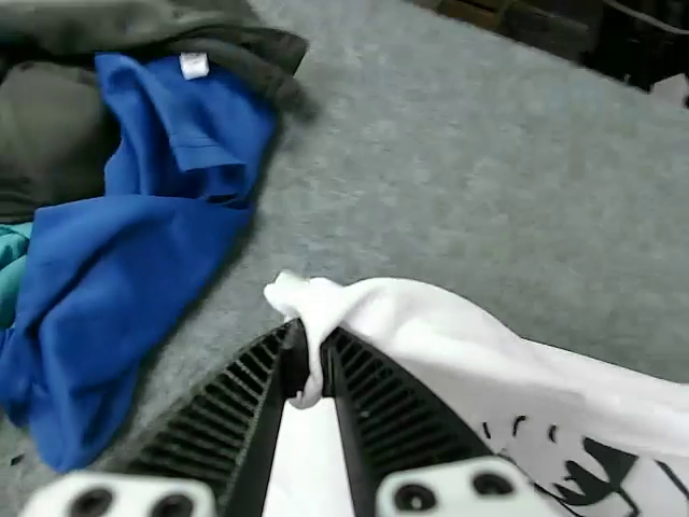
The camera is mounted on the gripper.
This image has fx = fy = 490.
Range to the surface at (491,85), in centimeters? 36.3 cm.
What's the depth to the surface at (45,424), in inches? 9.6 in.
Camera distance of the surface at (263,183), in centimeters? 32.5 cm.
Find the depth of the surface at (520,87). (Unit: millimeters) 364 mm.
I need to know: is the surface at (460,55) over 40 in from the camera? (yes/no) No.
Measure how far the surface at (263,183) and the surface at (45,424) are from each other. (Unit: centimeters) 18.2 cm.
